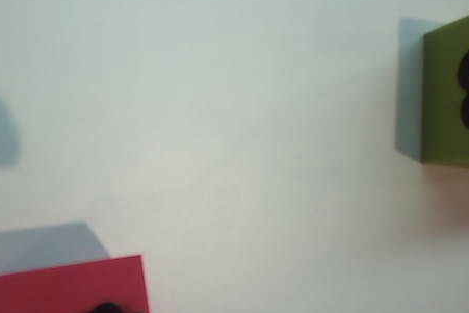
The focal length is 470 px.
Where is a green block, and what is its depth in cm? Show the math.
Location: (457, 111)
Edge pixels: (457, 21), (457, 165)
Span in pixels = 165 − 21 = 144 px
Physical span ≈ 5.2 cm
Depth = focal length × physical span ÷ span in pixels = 470 × 5.2 ÷ 144 = 17.0 cm
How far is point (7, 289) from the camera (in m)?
0.107
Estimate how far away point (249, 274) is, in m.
0.167
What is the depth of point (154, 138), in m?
0.165
